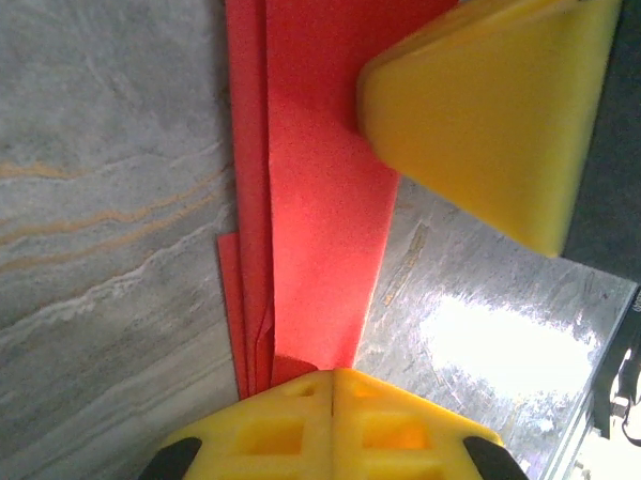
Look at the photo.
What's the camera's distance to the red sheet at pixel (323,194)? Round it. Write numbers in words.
Eight centimetres.
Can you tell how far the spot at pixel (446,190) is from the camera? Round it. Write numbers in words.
Seven centimetres.
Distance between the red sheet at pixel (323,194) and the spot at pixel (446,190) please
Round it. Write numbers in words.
Two centimetres.
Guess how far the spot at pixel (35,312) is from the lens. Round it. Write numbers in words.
Five centimetres.
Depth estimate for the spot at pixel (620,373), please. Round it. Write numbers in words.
Thirty centimetres.
